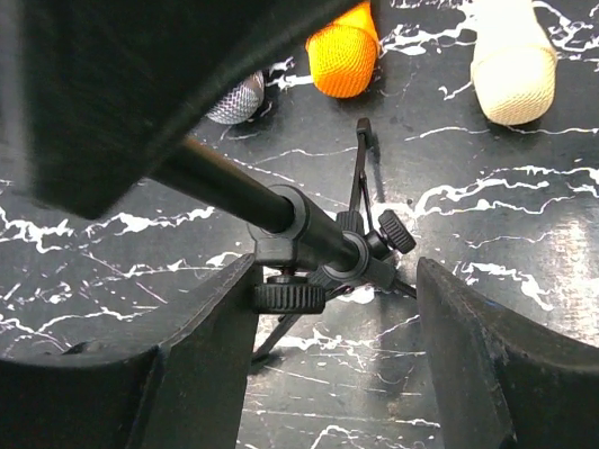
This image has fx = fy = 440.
> If x-coordinates increased from the right edge toward the left edge, would the beige microphone at (x=515, y=56) have a lower x-coordinate than the orange microphone at (x=342, y=51)?
yes
> If the camera photo were rotated 360 degrees, which side of the orange microphone at (x=342, y=51) would the beige microphone at (x=515, y=56) appear on: left or right?
right
